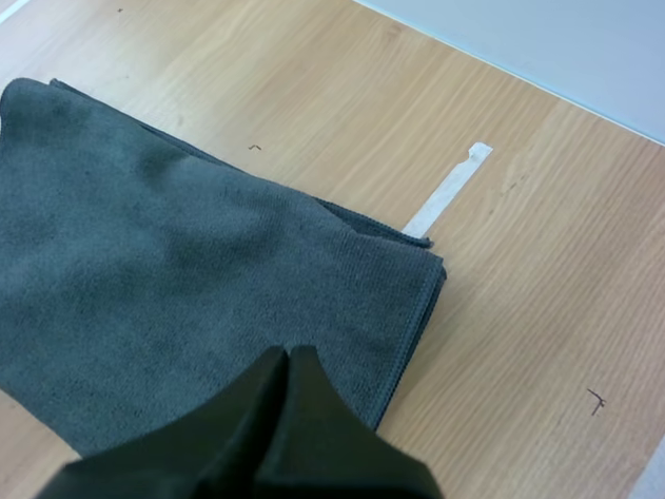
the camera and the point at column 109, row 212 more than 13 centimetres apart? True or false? True
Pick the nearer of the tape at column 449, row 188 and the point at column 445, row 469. point at column 445, row 469
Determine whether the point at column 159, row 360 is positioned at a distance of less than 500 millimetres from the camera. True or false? True
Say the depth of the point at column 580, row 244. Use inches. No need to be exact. 9
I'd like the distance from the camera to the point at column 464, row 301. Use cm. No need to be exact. 23
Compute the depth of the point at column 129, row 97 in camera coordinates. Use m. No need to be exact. 0.33
